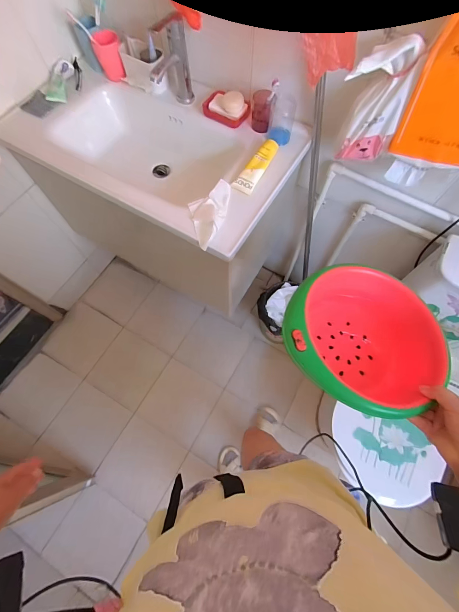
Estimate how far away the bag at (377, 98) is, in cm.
61.5
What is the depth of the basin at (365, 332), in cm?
51.9
